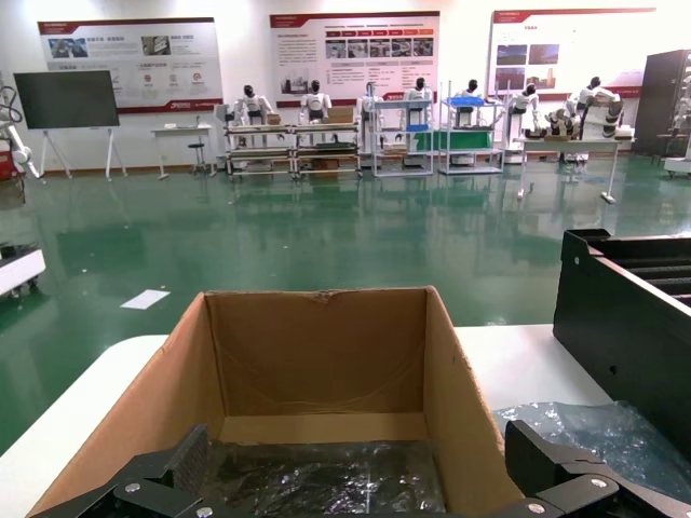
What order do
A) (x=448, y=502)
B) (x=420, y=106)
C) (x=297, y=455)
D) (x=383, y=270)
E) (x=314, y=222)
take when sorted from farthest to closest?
(x=420, y=106), (x=314, y=222), (x=383, y=270), (x=297, y=455), (x=448, y=502)

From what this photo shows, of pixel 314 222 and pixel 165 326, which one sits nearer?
pixel 165 326

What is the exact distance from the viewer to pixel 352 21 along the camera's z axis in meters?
6.490

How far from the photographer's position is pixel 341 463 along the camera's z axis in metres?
0.409

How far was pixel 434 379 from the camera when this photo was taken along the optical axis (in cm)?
41.1

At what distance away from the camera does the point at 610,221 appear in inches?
153.36

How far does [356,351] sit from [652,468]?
28.9cm

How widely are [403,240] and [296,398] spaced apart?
3.137 meters

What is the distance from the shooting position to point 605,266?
50.9cm

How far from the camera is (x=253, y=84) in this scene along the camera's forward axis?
22.292 ft

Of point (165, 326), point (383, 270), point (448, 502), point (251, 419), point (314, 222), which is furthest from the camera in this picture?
point (314, 222)

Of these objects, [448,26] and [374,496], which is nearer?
[374,496]

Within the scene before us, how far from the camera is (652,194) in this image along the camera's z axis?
15.910 feet

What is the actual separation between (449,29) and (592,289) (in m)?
7.136

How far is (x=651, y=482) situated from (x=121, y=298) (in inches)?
111.13

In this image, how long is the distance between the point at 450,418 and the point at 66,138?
7.639 metres

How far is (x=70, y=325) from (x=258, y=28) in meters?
5.723

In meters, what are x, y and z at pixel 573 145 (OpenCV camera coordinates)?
(2.495, -1.211, 4.538)

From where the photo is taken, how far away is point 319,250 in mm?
3390

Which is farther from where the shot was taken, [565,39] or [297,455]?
[565,39]

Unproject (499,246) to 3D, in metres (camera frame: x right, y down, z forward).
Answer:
(1.230, -0.084, 3.324)

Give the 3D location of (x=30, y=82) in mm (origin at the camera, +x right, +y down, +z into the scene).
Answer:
(-4323, -2422, 5806)

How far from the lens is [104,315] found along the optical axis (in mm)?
2434
